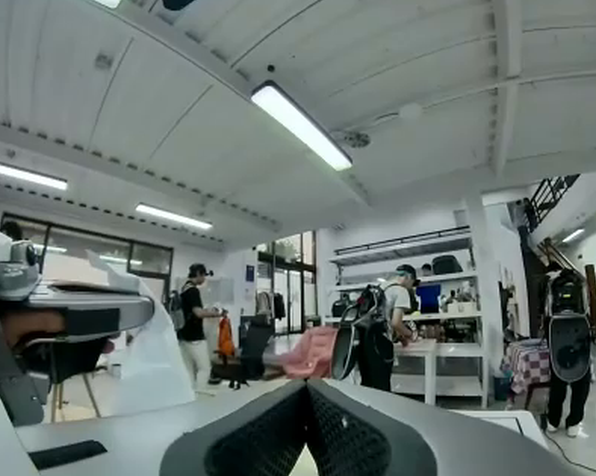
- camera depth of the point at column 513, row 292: 332 centimeters.
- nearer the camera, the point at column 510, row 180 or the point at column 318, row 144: The point at column 318, row 144.
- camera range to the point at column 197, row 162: 263 centimeters.
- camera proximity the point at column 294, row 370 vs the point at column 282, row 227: The point at column 294, row 370.
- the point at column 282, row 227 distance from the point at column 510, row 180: 371 centimeters.
